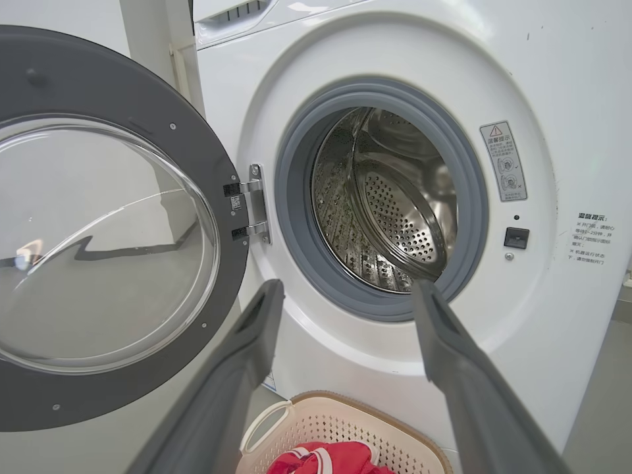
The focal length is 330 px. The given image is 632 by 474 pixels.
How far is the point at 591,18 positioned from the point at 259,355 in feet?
1.154

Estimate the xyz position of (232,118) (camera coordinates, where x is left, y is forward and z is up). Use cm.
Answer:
(13.6, 55.1, 19.1)

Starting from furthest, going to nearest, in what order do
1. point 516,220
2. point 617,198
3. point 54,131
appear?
1. point 54,131
2. point 516,220
3. point 617,198

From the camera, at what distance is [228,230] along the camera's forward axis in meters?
0.554

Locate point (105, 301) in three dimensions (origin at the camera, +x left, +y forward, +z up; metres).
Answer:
(0.297, 0.464, -0.092)

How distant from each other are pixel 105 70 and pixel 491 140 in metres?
0.463

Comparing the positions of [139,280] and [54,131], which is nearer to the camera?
[54,131]

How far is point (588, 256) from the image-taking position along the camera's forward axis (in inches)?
11.24

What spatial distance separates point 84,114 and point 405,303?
1.575 feet

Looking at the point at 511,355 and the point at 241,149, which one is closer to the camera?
the point at 511,355

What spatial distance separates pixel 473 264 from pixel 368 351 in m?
0.239

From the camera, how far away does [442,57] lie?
0.341 metres

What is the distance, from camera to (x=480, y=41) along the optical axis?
0.301m

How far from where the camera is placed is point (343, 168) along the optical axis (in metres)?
0.854

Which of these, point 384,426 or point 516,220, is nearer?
point 516,220

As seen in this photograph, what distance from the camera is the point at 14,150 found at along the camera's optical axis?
0.383 m

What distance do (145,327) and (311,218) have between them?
1.084 feet

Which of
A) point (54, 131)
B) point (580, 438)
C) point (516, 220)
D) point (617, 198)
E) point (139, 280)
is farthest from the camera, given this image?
point (580, 438)

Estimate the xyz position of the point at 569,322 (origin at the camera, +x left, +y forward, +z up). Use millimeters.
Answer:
(-260, 307, -87)

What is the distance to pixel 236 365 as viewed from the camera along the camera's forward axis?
7.5 centimetres

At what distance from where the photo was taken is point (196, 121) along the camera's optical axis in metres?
0.493

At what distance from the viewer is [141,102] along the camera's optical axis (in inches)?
17.76

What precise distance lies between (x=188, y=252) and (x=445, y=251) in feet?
1.872
